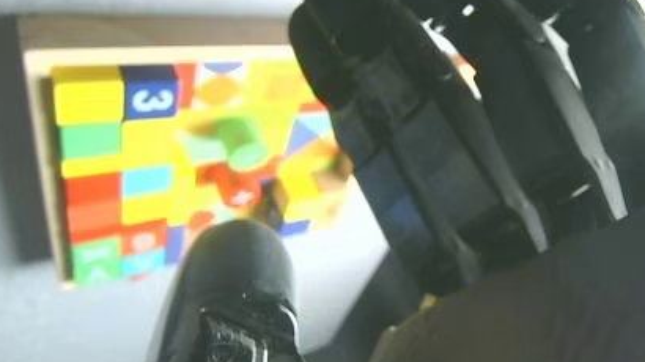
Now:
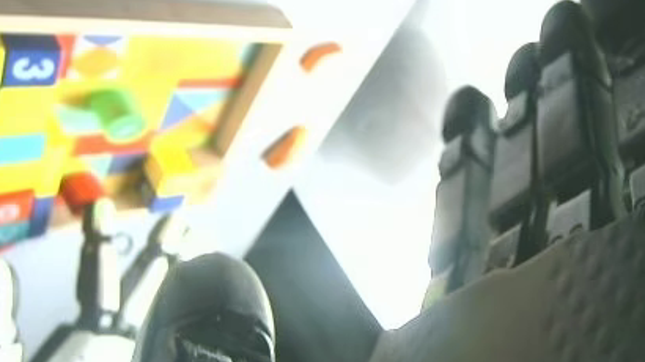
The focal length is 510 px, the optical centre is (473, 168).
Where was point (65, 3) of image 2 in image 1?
[180, 32]
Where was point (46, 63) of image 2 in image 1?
[165, 94]
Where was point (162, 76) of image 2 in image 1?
[284, 101]
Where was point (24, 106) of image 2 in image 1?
[149, 137]
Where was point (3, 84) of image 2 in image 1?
[126, 117]
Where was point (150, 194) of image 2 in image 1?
[278, 219]
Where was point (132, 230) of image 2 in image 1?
hidden
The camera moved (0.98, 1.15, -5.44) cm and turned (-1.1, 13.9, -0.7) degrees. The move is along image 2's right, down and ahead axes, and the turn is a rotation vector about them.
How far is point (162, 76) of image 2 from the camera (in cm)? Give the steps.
In image 1: (284, 101)
Lens distortion: small
Without the rotation = (284, 101) rotated by (1.1, -13.9, 0.7) degrees = (126, 78)
Parallax in x = 126 - 162 = -36 px
Pixels from centre = 126 - 473 = -347 px
Depth = (focal length * move right - pixels from centre * move ahead) / parallax = (510 * 0.98 - (-347) * (-5.44)) / (-36) = (499.8 - 1887.68) / (-36) = -1387.88 / (-36) = 38.6 cm
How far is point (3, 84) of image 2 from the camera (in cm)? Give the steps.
In image 1: (126, 117)
Lens distortion: too large to triangulate
Depth by eye ≈ 27.7 cm
